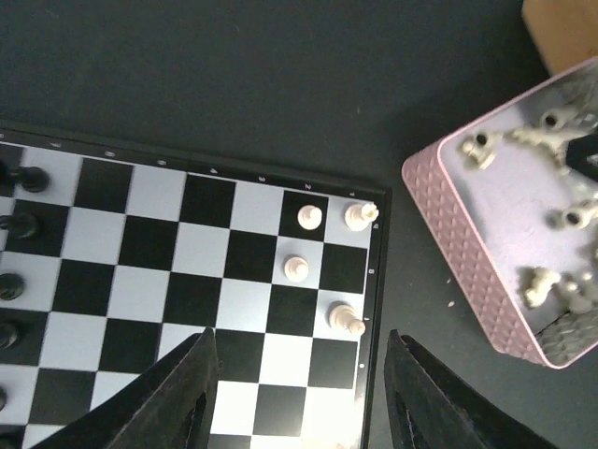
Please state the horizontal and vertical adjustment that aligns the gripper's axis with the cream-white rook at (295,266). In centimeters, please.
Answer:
Left by 0.6cm and down by 5.5cm.
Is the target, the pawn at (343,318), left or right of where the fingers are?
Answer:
Right.
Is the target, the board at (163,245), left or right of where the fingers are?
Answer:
Left.
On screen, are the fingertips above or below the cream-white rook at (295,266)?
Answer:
Below.
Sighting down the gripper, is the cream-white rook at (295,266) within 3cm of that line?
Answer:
No.
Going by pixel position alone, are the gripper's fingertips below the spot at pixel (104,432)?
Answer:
No.
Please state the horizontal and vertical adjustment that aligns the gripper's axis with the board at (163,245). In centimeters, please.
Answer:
Left by 8.8cm and down by 3.8cm.
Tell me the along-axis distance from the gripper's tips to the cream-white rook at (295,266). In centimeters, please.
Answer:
13.2cm.
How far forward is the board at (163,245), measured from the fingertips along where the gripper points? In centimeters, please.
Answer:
12.8cm.
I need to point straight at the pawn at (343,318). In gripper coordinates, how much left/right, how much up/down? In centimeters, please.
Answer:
Right by 2.5cm and down by 8.1cm.
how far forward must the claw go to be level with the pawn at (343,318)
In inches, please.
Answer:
4.4in.
